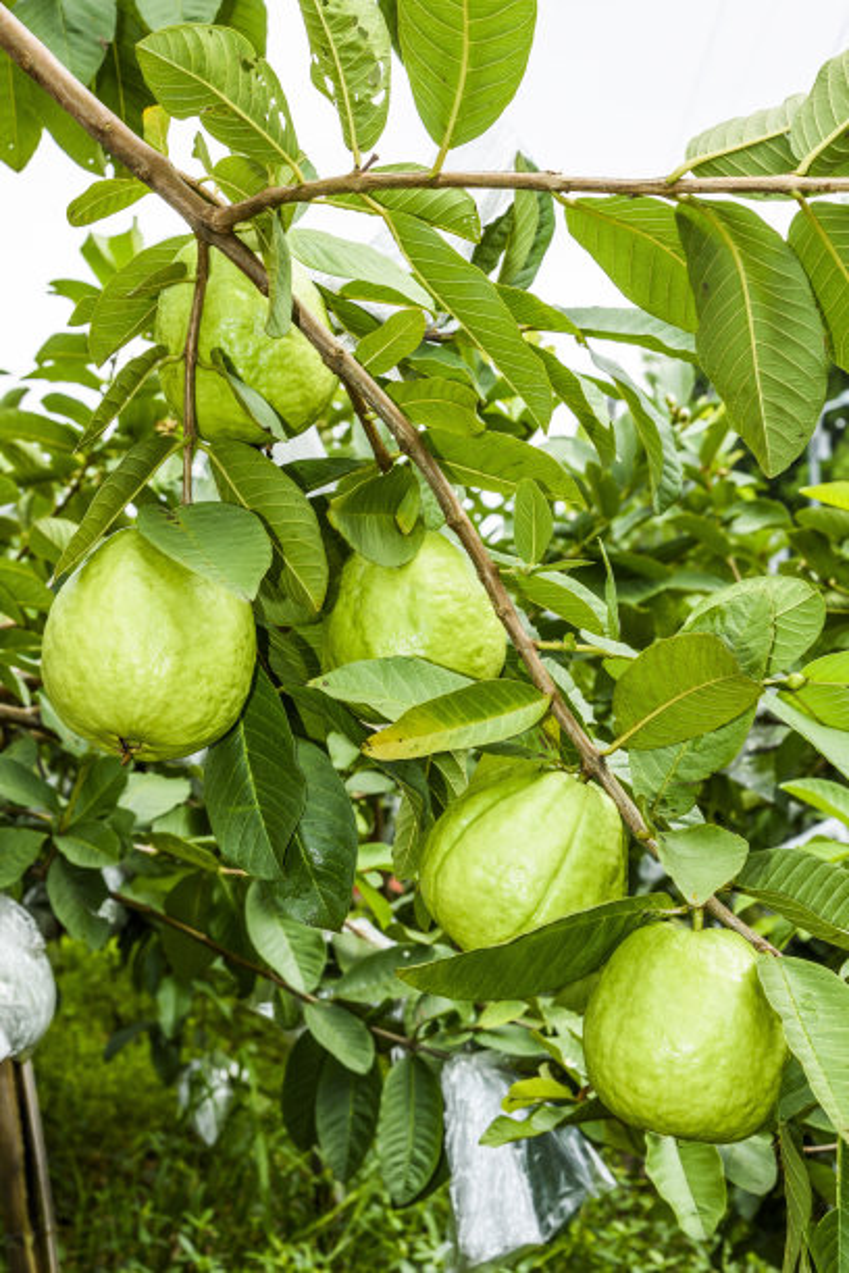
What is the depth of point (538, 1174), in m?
1.278
